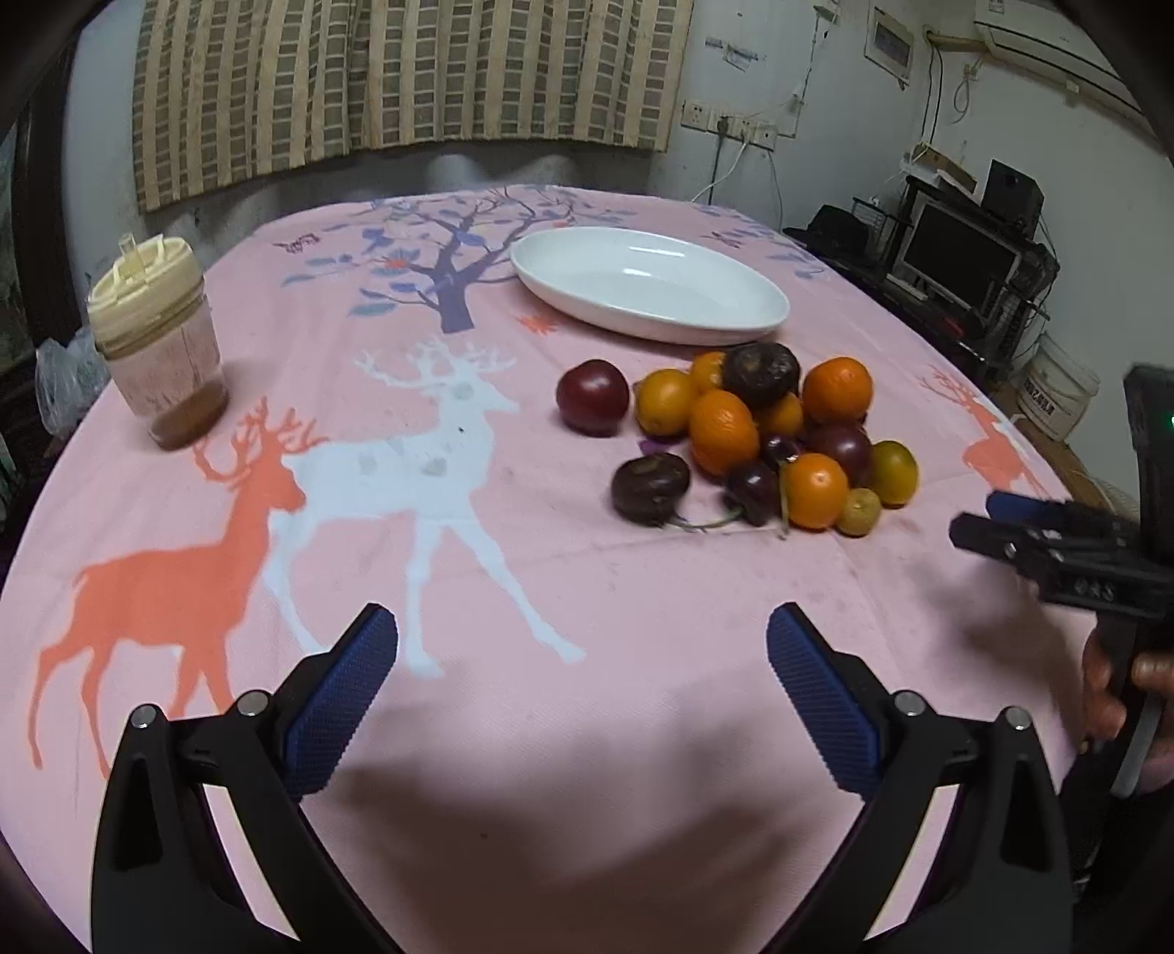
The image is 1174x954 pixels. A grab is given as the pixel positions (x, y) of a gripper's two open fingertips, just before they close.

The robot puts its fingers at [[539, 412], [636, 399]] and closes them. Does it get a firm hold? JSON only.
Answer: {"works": false, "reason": "blocked"}

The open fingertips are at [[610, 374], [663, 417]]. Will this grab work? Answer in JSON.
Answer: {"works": false, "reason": "misses"}

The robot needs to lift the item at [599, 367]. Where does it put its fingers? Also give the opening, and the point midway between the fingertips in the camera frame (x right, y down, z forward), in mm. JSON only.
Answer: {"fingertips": [[542, 385], [637, 442]], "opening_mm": 67, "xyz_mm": [3, -38, 241]}

